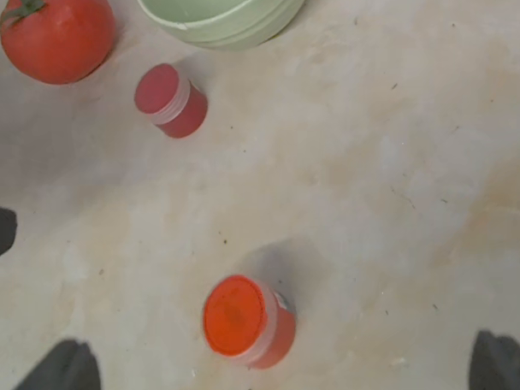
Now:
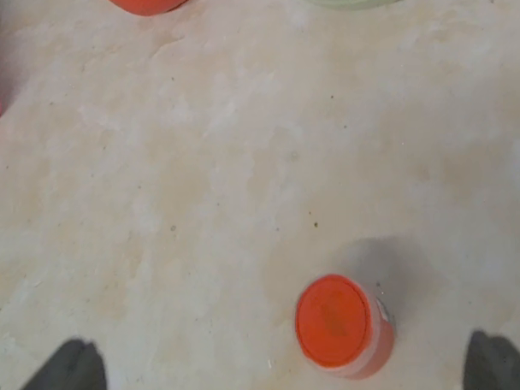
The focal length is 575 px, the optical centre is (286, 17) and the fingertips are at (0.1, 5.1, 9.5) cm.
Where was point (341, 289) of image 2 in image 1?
[238, 286]
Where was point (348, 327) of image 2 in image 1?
[246, 317]
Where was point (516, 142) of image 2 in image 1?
[382, 137]
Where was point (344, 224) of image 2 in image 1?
[248, 236]
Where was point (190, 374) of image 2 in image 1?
out of view
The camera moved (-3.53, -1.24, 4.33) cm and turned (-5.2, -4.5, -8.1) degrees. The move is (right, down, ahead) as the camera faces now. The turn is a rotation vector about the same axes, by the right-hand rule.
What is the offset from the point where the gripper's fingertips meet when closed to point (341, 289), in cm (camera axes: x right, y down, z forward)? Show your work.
In image 1: (238, 286)
Lens distortion: small
With the camera's turn undone = (238, 286) rotated by (5.2, 4.5, 8.1) degrees = (252, 218)
Shift in x = 252 − 341 = -89 px
Pixels from centre = 252 − 286 = -34 px
Depth = (focal length × move right − pixels from centre × move ahead) ÷ shift = (575 × (-3.53) − (-34) × 4.33) ÷ (-89) = (-2029.75 − (-147.22)) ÷ (-89) = -1882.53 ÷ (-89) = 21.2 cm
Right of the camera ≈ 2.0 cm
Down from the camera ≈ 9.3 cm
Offset = (right, down, depth) − fingertips = (2.0, 9.3, 21.2) − (0.1, 5.1, 9.5) = (1.9, 4.2, 11.7) cm
Would the fingertips close on that exact spot? no
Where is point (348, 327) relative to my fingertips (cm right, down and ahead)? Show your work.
In image 1: (246, 317)
Lens distortion: small
With the camera's turn undone = (246, 317) rotated by (5.2, 4.5, 8.1) degrees = (255, 247)
Shift in x = 255 − 348 = -93 px
Pixels from centre = 255 − 286 = -31 px
Depth = (focal length × move right − pixels from centre × move ahead) ÷ shift = (575 × (-3.53) − (-31) × 4.33) ÷ (-93) = (-2029.75 − (-134.23)) ÷ (-93) = -1895.52 ÷ (-93) = 20.4 cm
Right of the camera ≈ 2.2 cm
Down from the camera ≈ 10.2 cm
Offset = (right, down, depth) − fingertips = (2.2, 10.2, 20.4) − (0.1, 5.1, 9.5) = (2.1, 5.1, 10.9) cm
Would the fingertips close on that exact spot? no
